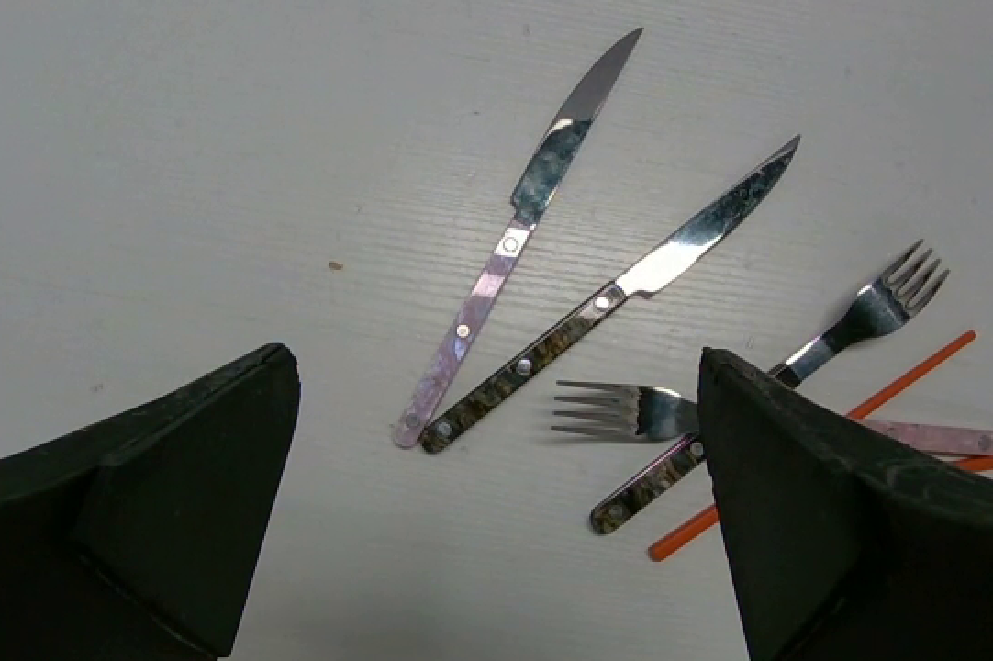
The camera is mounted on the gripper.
1. Whether the dark-handled knife at column 714, row 221 is to the gripper's right. Answer yes or no.
Yes.
2. How far must the jaws travel forward to reach the level of the dark-handled knife at column 714, row 221? Tell me briefly.
Around 16.2 cm to go.
